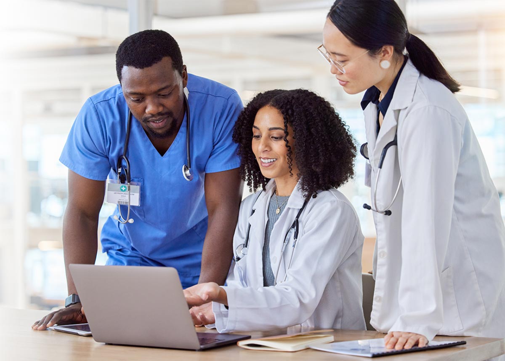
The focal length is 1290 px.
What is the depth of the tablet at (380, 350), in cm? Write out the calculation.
Edge pixels: (311, 346), (460, 345)
True span: about 31.4 cm
Span in the image = sqrt((460 - 311)^2 + (346 - 345)^2) = 149 px
Distance from the camera = focal length * true span / span in the image = 1290 * 31.4 / 149 = 271.9 cm
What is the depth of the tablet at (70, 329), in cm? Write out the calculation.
Edge pixels: (48, 329), (89, 326)
True span: about 9.5 cm
Span in the image = sqrt((89 - 48)^2 + (329 - 326)^2) = 41 px
Distance from the camera = focal length * true span / span in the image = 1290 * 9.5 / 41 = 298.9 cm
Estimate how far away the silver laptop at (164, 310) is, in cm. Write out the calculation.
Edge pixels: (88, 326), (250, 337)
True span: about 34.7 cm
Span in the image = sqrt((250 - 88)^2 + (337 - 326)^2) = 162 px
Distance from the camera = focal length * true span / span in the image = 1290 * 34.7 / 162 = 276.3 cm
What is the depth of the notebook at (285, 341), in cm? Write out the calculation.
Edge pixels: (240, 347), (333, 335)
True span: about 20.2 cm
Span in the image = sqrt((333 - 240)^2 + (347 - 335)^2) = 94 px
Distance from the camera = focal length * true span / span in the image = 1290 * 20.2 / 94 = 277.2 cm
